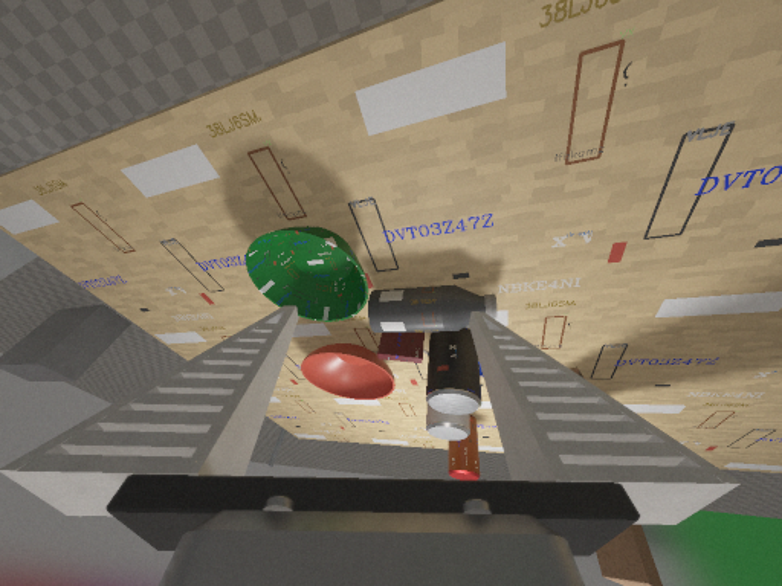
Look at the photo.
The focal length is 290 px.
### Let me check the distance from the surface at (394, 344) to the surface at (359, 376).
~7 inches

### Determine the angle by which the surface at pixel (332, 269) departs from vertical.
~90 degrees

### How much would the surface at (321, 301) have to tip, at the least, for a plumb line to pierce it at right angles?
~60 degrees

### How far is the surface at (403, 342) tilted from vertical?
~0 degrees

